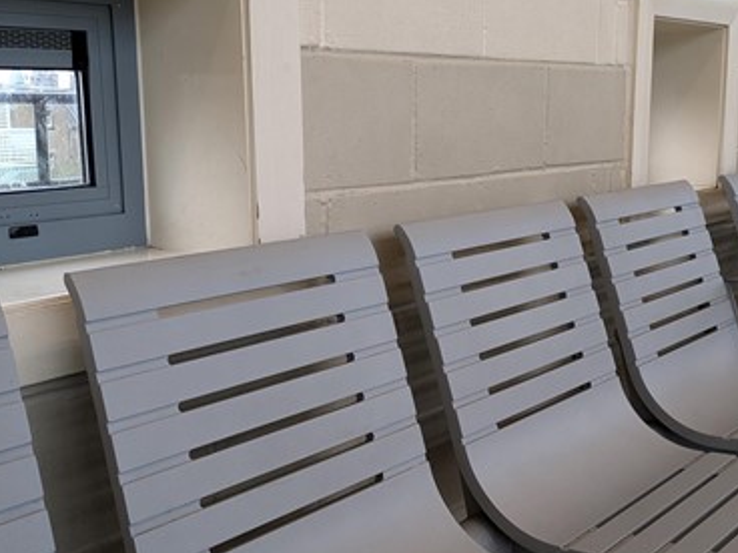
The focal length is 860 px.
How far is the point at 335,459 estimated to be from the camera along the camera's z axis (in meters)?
1.41

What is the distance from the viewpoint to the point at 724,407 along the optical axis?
2.16m

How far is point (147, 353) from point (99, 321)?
84mm

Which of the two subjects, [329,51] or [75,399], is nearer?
[75,399]

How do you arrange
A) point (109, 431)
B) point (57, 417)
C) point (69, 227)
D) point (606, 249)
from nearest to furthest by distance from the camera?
point (109, 431) < point (57, 417) < point (69, 227) < point (606, 249)

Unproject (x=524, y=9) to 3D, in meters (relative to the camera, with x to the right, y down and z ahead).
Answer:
(0.39, -0.67, 2.15)

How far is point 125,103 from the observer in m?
1.66

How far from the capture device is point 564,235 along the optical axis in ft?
6.48

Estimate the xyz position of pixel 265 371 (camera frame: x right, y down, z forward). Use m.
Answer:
(-0.16, 0.15, 1.33)

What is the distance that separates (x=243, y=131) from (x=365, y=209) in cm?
36

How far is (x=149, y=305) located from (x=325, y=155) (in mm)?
619

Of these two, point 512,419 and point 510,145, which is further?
point 510,145

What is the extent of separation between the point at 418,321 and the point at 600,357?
0.42 meters

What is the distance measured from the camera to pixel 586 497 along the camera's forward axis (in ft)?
5.46

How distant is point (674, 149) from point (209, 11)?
2266mm

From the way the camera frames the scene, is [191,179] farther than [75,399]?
Yes

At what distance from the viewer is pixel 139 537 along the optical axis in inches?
44.7

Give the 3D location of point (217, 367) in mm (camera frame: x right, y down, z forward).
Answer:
(-225, 135, 1262)

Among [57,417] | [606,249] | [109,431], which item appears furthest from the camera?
[606,249]

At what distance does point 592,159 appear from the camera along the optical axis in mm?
2487

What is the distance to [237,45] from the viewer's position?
1518 mm

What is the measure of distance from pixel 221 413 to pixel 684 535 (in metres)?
0.84

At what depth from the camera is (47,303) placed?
1287 millimetres
